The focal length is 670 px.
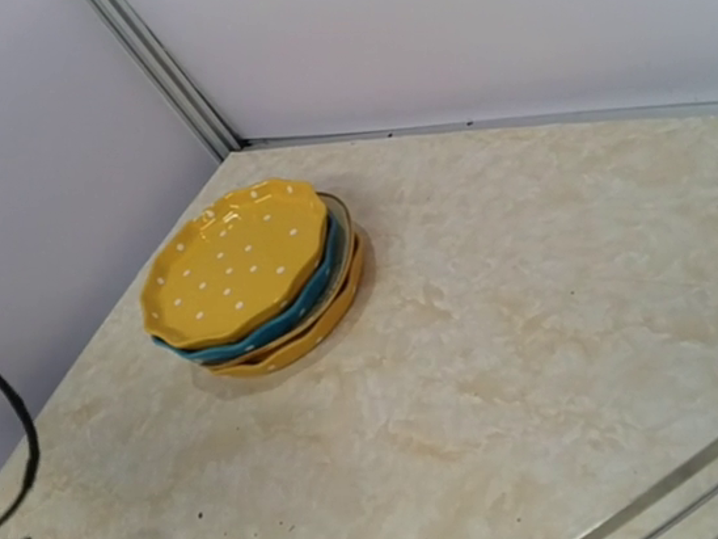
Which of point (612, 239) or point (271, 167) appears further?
point (271, 167)

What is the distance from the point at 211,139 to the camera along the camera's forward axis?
93.7 cm

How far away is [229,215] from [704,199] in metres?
0.433

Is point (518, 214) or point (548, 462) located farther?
point (518, 214)

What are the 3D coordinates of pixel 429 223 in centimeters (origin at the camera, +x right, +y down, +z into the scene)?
(6.3, -4.1, 59.3)

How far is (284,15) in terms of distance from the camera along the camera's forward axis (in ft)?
2.307

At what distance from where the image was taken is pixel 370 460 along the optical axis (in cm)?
45.7

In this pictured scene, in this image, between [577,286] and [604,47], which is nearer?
[577,286]

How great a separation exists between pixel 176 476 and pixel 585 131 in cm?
46.4

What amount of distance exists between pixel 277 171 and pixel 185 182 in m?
0.186

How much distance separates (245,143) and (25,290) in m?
0.375

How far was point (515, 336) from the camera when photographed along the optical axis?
1.522 feet

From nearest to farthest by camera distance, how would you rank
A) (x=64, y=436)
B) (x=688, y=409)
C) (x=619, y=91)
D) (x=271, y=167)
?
1. (x=688, y=409)
2. (x=619, y=91)
3. (x=64, y=436)
4. (x=271, y=167)

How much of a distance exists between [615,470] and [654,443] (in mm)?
27

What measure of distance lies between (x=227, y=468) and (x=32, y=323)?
38.6cm

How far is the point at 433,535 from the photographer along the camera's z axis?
0.395 meters

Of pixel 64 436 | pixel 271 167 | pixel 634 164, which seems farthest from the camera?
pixel 271 167

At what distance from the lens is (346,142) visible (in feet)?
2.535

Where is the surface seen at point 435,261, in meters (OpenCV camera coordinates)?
(0.064, -0.007, 0.558)

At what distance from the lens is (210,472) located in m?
0.528

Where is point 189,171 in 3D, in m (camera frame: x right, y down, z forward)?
(-0.242, -0.139, 0.930)

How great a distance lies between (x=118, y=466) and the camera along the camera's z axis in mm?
595

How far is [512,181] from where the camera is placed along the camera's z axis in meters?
0.574
